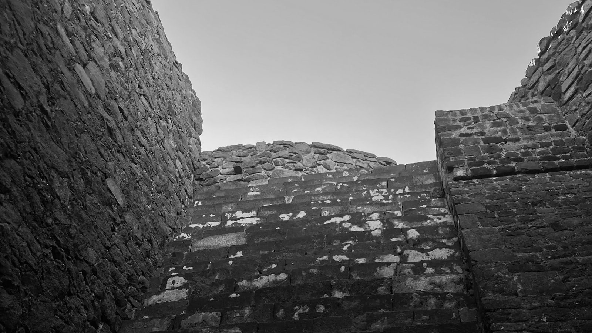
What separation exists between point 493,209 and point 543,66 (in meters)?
2.54

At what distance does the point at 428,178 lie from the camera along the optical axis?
232 inches

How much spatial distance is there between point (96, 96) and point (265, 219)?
2233mm

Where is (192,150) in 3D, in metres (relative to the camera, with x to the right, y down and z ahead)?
(-1.45, -0.23, 6.95)

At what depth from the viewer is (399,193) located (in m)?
5.73

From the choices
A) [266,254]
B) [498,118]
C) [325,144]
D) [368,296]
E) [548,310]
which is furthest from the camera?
[325,144]

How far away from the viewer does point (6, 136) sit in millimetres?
3186

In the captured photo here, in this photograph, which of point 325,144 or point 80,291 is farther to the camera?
point 325,144

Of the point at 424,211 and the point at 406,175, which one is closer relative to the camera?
the point at 424,211

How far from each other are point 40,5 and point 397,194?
4009mm

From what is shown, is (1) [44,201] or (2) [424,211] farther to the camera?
(2) [424,211]

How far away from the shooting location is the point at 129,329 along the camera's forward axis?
4.03 meters

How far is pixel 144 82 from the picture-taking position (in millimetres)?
5703

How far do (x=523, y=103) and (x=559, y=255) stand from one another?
263cm

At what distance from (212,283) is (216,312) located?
1.50ft

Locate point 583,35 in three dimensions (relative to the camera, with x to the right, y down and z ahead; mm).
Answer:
(3118, -1419, 5359)

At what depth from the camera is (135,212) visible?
4695 mm

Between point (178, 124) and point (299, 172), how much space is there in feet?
6.10

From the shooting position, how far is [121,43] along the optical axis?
17.4ft

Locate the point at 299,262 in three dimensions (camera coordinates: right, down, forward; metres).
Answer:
(0.04, 0.89, 4.60)

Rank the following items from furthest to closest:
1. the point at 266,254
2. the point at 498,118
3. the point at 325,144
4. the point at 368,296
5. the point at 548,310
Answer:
1. the point at 325,144
2. the point at 498,118
3. the point at 266,254
4. the point at 368,296
5. the point at 548,310

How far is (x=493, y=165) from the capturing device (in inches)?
200

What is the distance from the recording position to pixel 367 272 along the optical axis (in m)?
4.25
